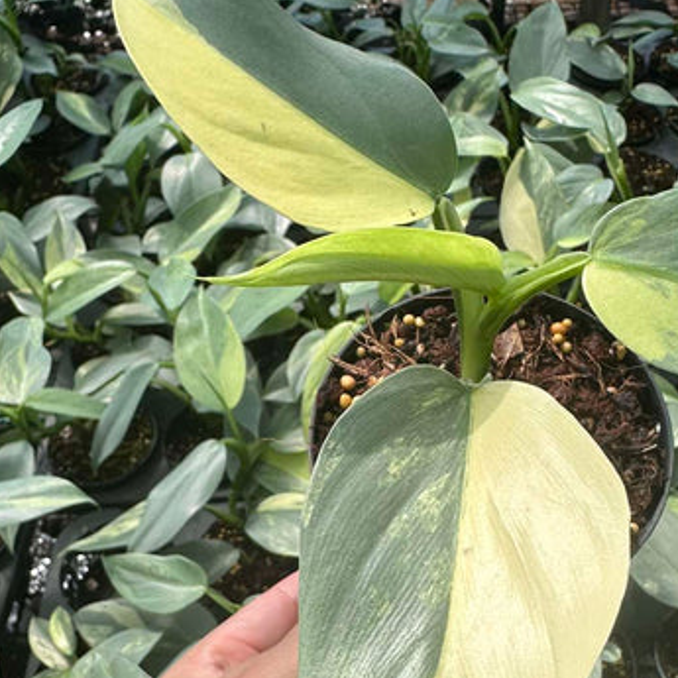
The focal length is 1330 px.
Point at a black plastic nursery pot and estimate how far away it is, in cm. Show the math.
Location: (535, 362)
Edge pixels: (358, 335), (669, 425)
Size in the image = sqrt((669 - 358)^2 + (425 - 335)^2) = 324 px
Physical size ≈ 10.0 cm
Distance from the camera = focal length * physical size / size in the image = 1330 * 10.0 / 324 = 41.0 cm
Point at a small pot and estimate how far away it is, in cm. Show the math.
Location: (539, 311)
Edge pixels: (350, 342), (669, 437)
Size in the image = sqrt((669 - 350)^2 + (437 - 342)^2) = 333 px
Physical size ≈ 10.1 cm
Distance from the camera = focal length * physical size / size in the image = 1330 * 10.1 / 333 = 40.3 cm
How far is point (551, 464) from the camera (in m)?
0.300
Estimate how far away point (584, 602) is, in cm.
27.3
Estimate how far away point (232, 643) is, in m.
0.397
